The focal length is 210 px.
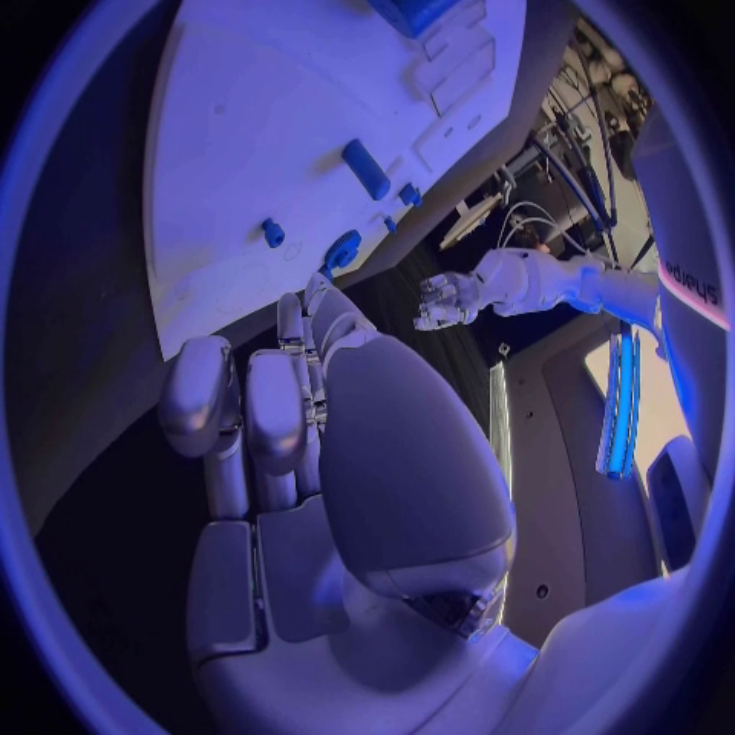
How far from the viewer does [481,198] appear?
4.082ft

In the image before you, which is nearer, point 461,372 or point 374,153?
point 374,153

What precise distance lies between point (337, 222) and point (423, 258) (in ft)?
6.77

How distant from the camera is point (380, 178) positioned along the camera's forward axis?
0.374 feet

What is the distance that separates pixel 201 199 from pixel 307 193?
8.7cm

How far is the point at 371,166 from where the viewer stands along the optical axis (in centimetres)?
11.3

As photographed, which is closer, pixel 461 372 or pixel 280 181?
pixel 280 181

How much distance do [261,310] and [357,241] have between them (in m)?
0.16

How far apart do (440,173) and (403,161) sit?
143 millimetres

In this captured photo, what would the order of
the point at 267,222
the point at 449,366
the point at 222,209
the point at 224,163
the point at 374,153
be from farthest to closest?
the point at 449,366 > the point at 374,153 > the point at 267,222 > the point at 222,209 > the point at 224,163

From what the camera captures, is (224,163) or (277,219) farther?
(277,219)

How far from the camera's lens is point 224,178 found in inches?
3.23

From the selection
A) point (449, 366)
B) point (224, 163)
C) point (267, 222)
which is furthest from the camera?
point (449, 366)

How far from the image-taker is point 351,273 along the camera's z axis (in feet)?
1.54

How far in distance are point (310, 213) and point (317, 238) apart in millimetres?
49

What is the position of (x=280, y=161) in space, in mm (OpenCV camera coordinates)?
(-52, -106, 101)

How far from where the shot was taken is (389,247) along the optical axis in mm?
504

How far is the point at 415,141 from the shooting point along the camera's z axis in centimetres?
16.5

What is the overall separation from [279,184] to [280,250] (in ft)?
0.23

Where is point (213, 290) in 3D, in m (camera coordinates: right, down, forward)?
(-0.130, -0.054, 0.148)

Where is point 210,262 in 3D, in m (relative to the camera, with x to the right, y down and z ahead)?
(-0.114, -0.063, 0.123)

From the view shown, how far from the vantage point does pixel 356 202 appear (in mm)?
210

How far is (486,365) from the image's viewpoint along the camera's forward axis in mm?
2583
